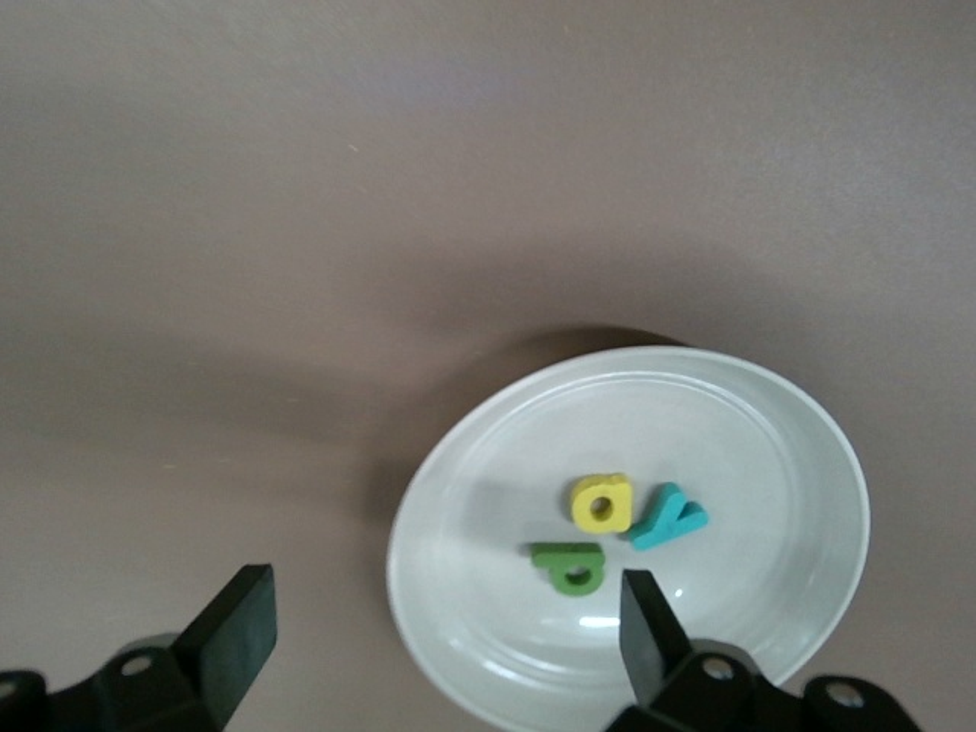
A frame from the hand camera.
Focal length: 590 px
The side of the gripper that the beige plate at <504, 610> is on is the right.
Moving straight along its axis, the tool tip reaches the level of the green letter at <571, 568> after 0.09 m.
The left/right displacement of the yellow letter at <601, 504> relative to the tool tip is 0.06 m to the right.
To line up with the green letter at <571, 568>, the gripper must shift right.
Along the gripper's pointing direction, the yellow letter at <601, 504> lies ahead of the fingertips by 0.09 m.
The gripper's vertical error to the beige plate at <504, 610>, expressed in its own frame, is 0.06 m down.
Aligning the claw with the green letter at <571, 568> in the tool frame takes 0.05 m to the right and 0.04 m down.
